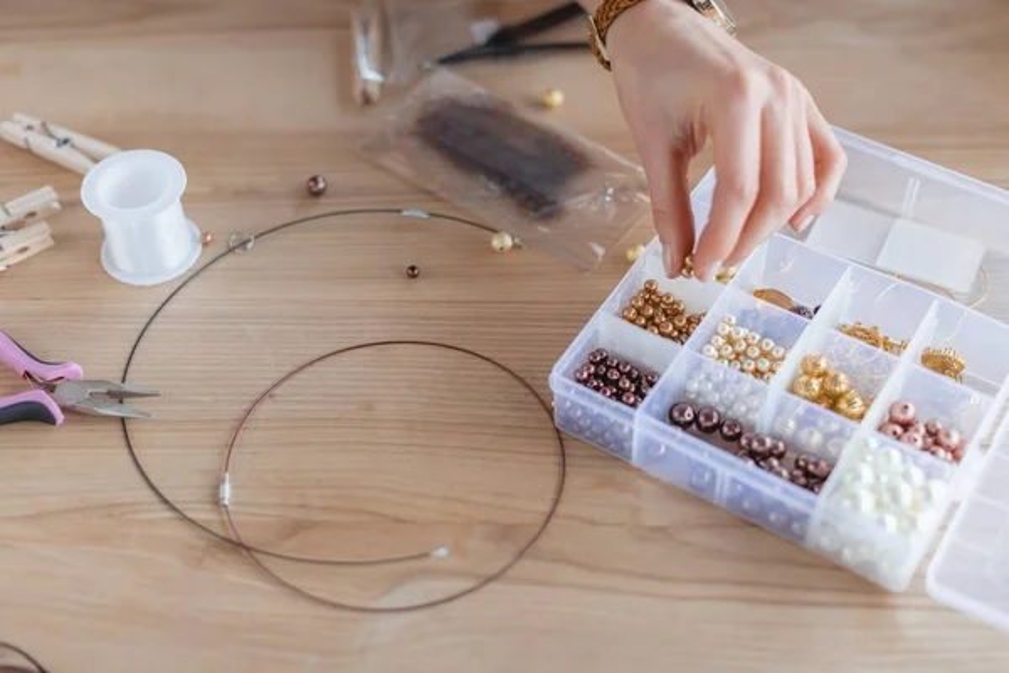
longest side of the plastic spool located at (142,217) (meters) = 0.06
real distance the gold bead pile located at (661,313) to the white pearl bead pile located at (888,488) (meters) = 0.13
